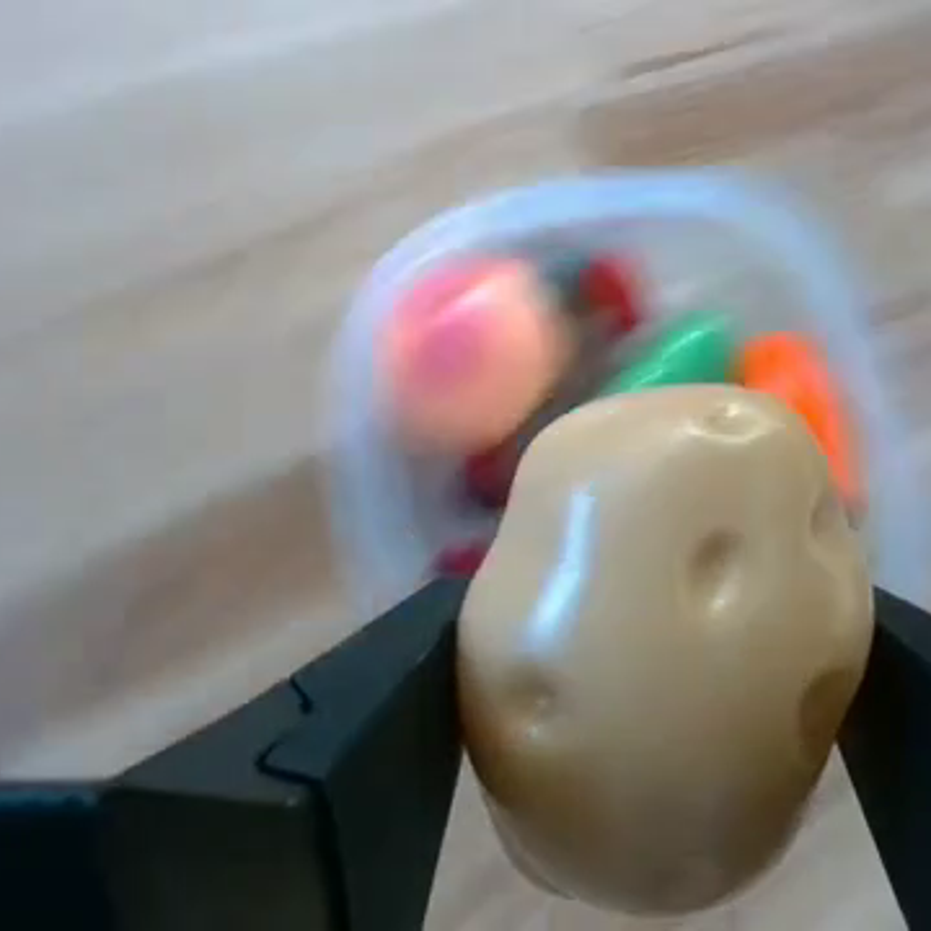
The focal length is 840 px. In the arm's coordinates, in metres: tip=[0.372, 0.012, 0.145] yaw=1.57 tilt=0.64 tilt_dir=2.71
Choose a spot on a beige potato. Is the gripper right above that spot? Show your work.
Beige potato: pixel (663, 634)
Spot straight below the gripper: (663, 619)
Gap right in the picture ≈ -0.012 m
Gap up in the picture ≈ -0.003 m
Picture right, in the arm's axes = (cos(yaw), sin(yaw)) = (cos(1.57), sin(1.57)) = (0.001, 1.000)
Picture up, in the arm's axes = (-sin(yaw), cos(yaw)) = (-1.000, 0.001)
Move = gap right · picture right + gap up · picture up = -0.012 · (0.001, 1.000) + (-0.003) · (-1.000, 0.001) = (0.003, -0.012) m
Goal = tip + move = (0.372, 0.012) + (0.003, -0.012) = (0.375, 0.000) m
Distance to move = √(0.003² + (-0.012)²) = 0.012 m
Lined up (within 0.02 m)? 0.012 < 0.02, so yes
